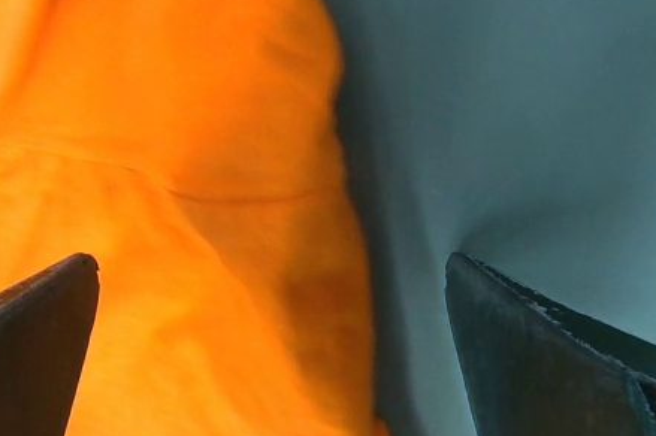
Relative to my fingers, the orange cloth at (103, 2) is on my left.
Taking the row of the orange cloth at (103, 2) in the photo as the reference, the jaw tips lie below it.
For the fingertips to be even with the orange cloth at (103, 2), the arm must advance 0.07 m.
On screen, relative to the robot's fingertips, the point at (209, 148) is higher.
